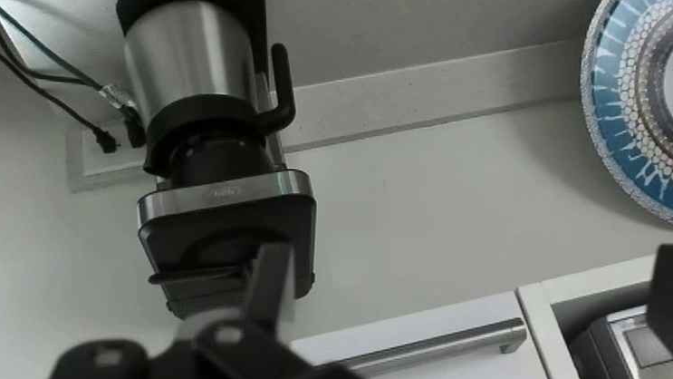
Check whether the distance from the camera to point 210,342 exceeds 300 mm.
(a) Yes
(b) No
b
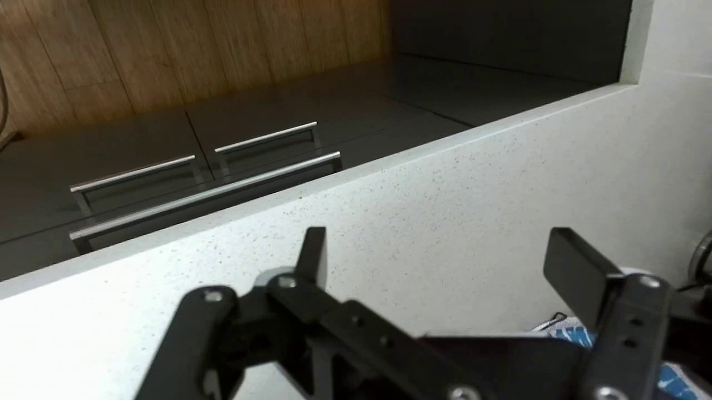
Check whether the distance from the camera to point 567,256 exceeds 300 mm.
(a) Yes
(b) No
b
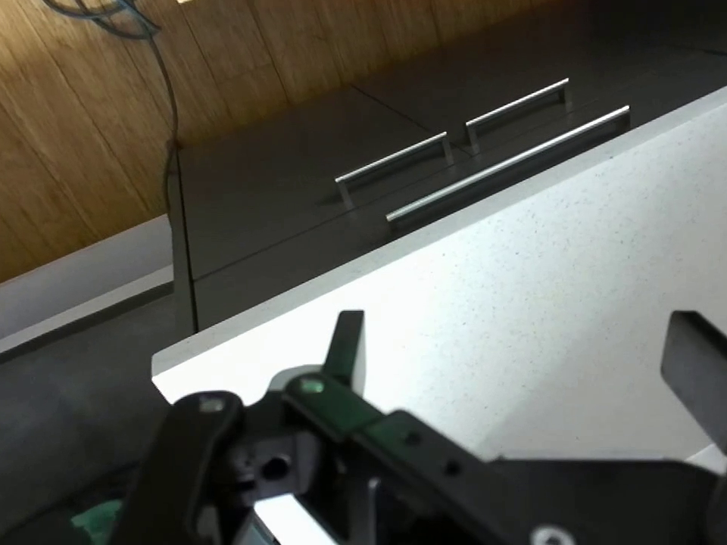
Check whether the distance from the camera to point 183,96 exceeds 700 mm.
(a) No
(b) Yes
b
